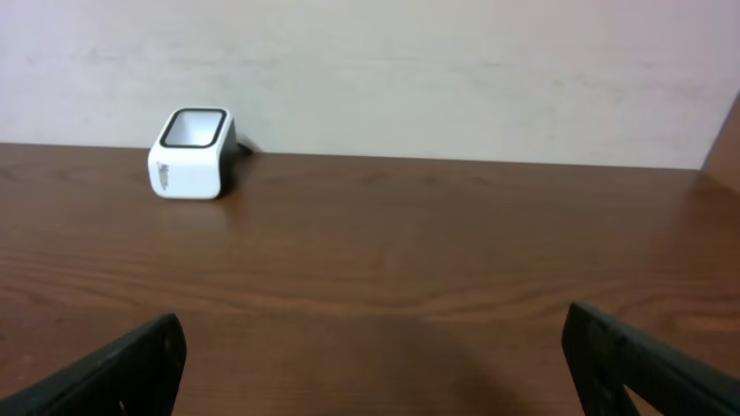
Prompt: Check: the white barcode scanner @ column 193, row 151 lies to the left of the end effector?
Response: Yes

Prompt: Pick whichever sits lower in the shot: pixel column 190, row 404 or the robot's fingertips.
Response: Pixel column 190, row 404

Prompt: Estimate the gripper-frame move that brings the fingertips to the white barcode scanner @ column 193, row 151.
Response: Left by 8.2 in, down by 2.2 in, forward by 14.2 in

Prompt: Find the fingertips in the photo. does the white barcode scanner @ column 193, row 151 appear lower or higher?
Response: Higher

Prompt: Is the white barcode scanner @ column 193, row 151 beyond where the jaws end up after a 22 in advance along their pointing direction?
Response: No

